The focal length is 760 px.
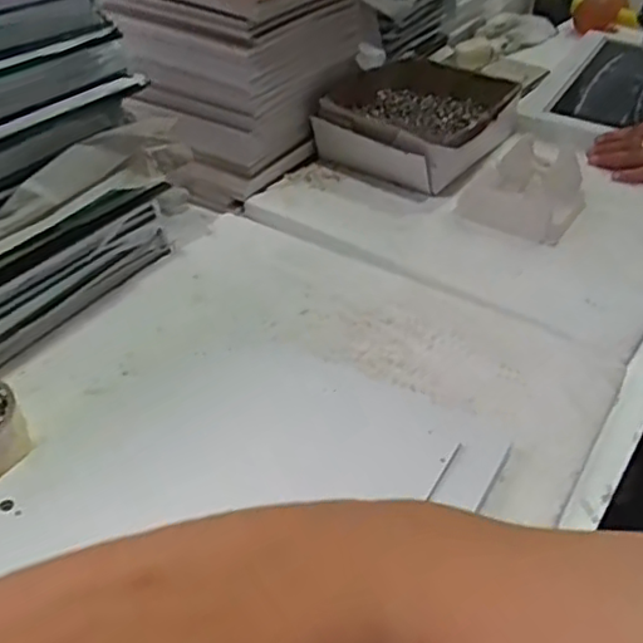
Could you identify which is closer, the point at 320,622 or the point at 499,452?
the point at 320,622

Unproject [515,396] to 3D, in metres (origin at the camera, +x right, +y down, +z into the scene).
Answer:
(0.146, 0.056, 0.570)

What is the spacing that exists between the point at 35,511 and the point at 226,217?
1.277 ft

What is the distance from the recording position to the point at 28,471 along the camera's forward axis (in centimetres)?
47.4

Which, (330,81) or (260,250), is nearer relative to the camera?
(260,250)

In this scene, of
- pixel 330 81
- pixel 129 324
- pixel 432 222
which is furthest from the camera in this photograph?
pixel 330 81

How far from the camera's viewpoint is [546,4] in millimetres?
1558

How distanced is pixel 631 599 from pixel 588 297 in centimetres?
52.9

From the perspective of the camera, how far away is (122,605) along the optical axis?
7.93 inches

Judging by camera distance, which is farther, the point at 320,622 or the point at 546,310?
the point at 546,310

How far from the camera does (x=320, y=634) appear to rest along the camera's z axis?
21.0 cm

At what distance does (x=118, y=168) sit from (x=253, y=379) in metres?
0.199

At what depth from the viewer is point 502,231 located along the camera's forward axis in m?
0.764

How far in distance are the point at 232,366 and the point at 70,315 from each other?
0.159m

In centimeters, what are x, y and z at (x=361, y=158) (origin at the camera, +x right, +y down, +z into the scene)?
(4.4, -17.9, 84.3)

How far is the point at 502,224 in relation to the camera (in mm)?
764

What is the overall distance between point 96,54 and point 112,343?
21.8 centimetres

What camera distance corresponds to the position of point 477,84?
987 millimetres

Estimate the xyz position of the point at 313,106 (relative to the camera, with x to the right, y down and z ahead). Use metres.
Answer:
(-0.009, -0.236, 0.840)

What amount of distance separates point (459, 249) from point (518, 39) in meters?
0.747

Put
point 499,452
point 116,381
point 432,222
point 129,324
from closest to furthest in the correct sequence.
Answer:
point 499,452
point 116,381
point 129,324
point 432,222

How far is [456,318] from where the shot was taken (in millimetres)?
648

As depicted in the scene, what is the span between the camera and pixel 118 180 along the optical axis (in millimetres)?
603
